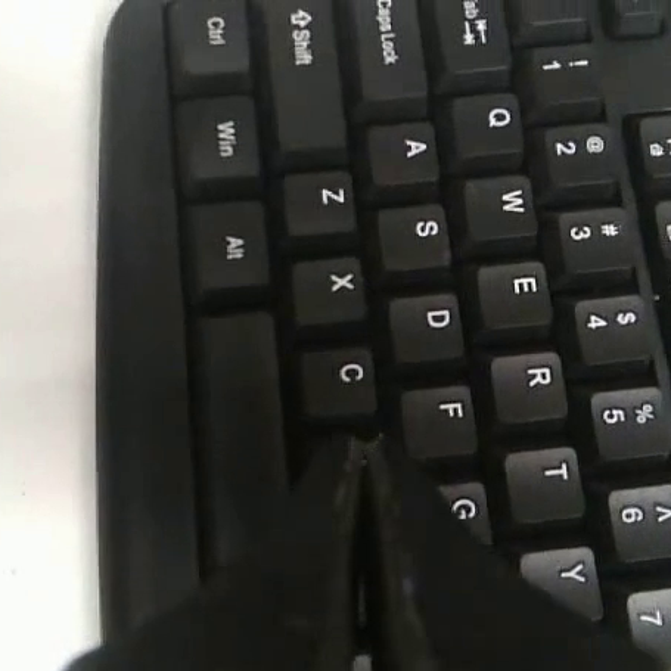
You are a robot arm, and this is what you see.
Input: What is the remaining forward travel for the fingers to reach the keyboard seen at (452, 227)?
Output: 5.3 centimetres.
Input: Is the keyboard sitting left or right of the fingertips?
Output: Right.
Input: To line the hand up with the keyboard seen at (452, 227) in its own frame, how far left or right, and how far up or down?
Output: Right by 2.0 centimetres; up by 3.8 centimetres.
